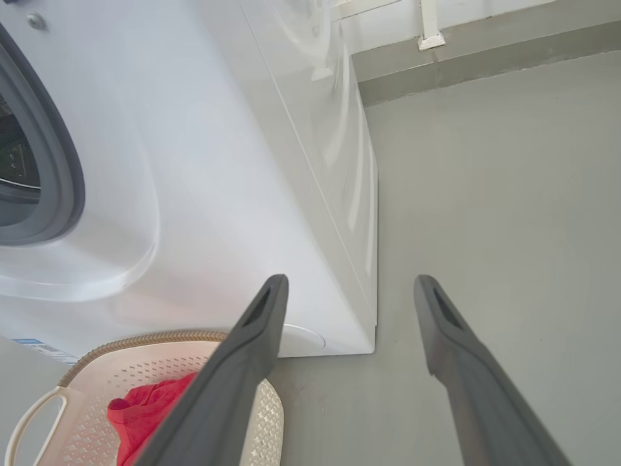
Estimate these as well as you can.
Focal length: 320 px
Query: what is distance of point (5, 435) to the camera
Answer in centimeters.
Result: Approximately 60.6 cm.
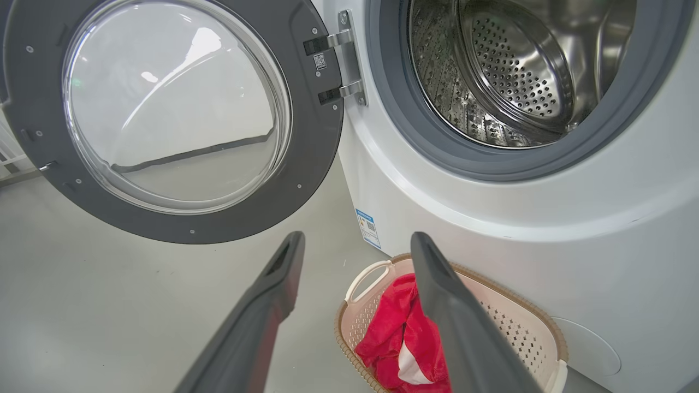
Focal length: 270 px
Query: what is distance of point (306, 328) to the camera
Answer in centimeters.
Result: Approximately 62.7 cm.
